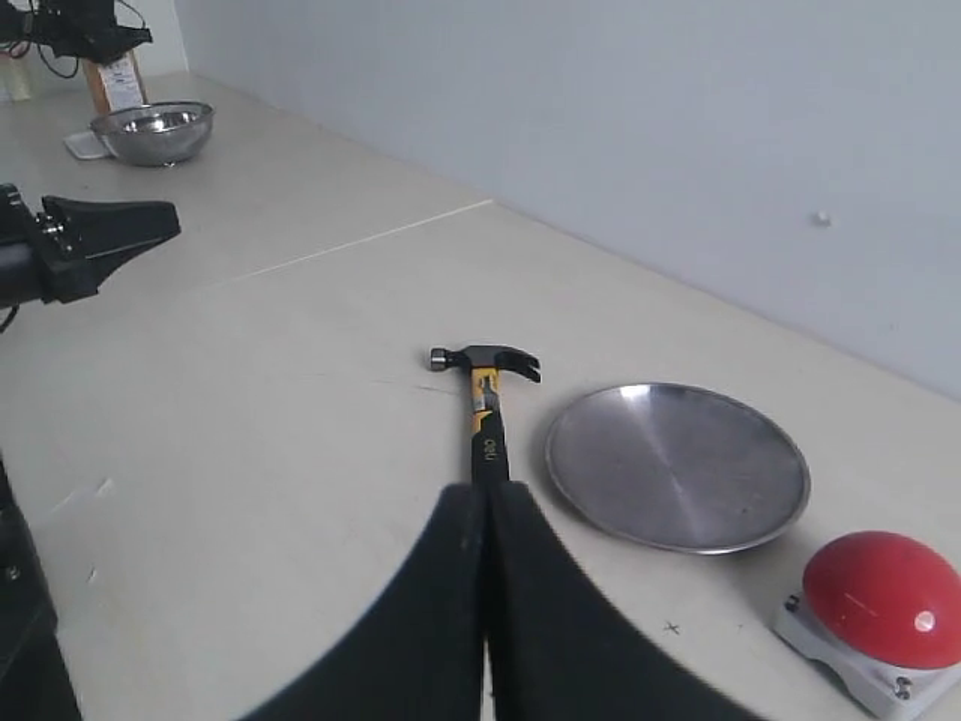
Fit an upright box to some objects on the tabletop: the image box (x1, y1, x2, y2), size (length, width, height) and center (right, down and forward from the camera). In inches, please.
1. round metal plate: [547, 383, 809, 554], [7.4, 7.0, 0.8], [6.1, 3.3, 23.7] in

